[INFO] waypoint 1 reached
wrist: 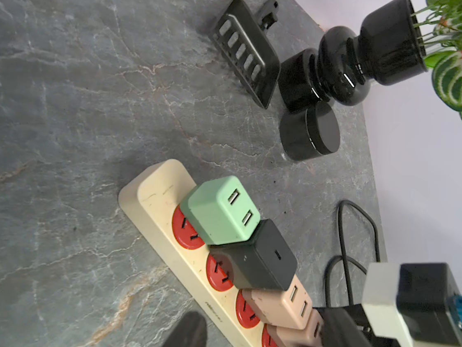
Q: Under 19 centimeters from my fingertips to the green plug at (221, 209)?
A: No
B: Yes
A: B
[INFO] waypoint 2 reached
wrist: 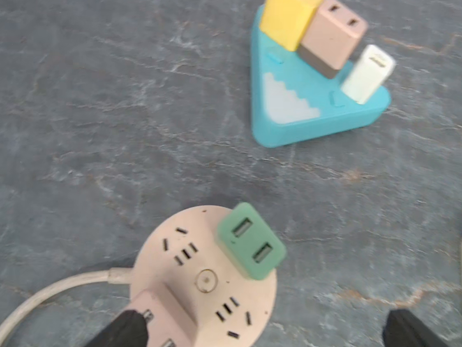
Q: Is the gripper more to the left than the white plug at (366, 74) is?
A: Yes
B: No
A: A
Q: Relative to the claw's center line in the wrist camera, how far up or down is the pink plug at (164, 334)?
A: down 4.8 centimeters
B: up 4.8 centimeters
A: A
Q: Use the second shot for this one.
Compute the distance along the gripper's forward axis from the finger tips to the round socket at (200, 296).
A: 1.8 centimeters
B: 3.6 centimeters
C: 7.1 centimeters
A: C
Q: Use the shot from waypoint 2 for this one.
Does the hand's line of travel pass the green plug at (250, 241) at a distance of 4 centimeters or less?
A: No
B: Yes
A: B
